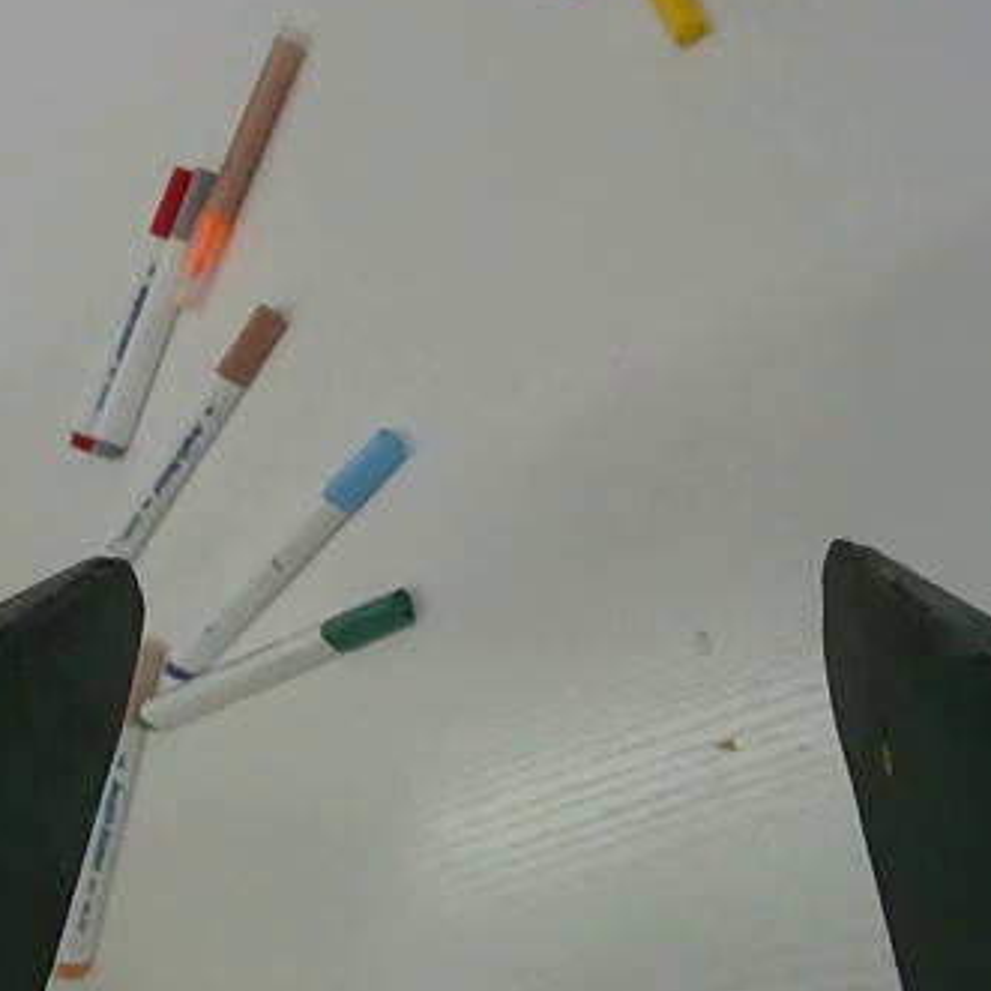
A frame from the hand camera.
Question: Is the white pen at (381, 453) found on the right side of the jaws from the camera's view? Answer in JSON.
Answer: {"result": false}

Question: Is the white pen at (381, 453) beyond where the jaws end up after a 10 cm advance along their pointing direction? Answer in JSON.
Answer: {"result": true}

